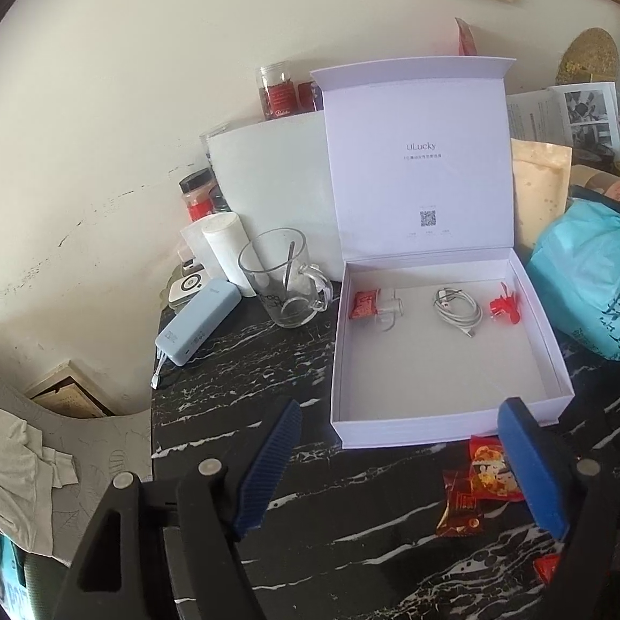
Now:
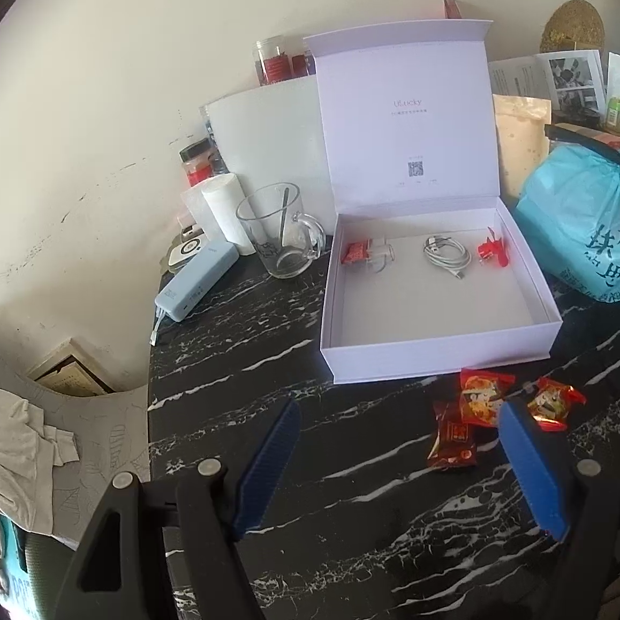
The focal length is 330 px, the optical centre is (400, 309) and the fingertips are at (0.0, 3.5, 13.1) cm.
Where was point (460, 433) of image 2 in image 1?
[469, 502]
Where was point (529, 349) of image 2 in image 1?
[539, 417]
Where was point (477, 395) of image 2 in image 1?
[486, 467]
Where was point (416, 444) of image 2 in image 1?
[425, 511]
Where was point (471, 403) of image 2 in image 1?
[480, 475]
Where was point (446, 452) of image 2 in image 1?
[455, 521]
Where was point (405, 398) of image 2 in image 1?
[414, 465]
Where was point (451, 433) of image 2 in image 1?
[459, 503]
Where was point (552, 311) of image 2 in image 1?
[563, 380]
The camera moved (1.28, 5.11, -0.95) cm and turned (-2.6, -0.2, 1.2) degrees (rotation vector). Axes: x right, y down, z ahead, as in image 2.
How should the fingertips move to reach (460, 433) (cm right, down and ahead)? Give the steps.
Match in image 1: (469, 502)
Lens distortion: too large to triangulate
Depth by eye: about 26.7 cm
Right of the camera: about 5.2 cm
Down from the camera: about 10.7 cm
Offset = (right, down, depth) - fingertips = (5.2, 10.7, 26.7) - (0.0, 3.5, 13.1) = (5.2, 7.2, 13.6) cm
Would the fingertips close on that exact spot? no
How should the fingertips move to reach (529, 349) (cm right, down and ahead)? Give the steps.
Match in image 1: (539, 417)
Lens distortion: too large to triangulate
Depth by eye: about 30.4 cm
Right of the camera: about 12.7 cm
Down from the camera: about 4.0 cm
Offset = (right, down, depth) - fingertips = (12.7, 4.0, 30.4) - (0.0, 3.5, 13.1) = (12.7, 0.5, 17.3) cm
Would the fingertips close on that exact spot? no
